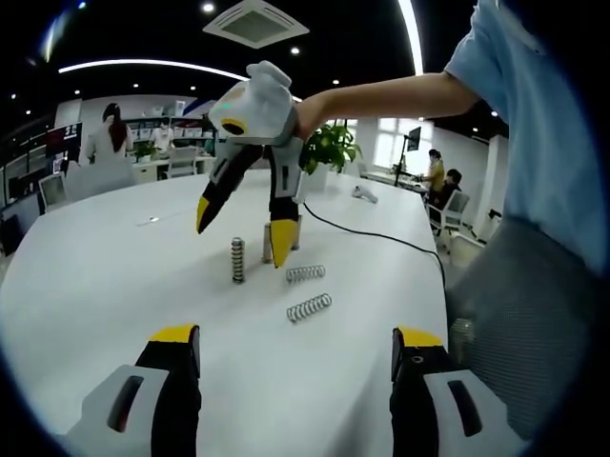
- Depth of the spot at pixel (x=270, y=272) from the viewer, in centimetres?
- It's about 26.9 centimetres away.
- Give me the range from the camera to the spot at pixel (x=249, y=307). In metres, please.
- The spot at pixel (x=249, y=307) sits about 0.204 metres away.
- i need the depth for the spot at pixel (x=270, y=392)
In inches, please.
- Maybe 4.6 inches.
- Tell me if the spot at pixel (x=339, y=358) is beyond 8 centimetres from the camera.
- Yes
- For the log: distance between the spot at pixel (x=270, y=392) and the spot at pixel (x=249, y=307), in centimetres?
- Straight line: 10.1 centimetres.
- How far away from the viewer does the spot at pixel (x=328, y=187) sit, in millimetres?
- 1019 millimetres, roughly.
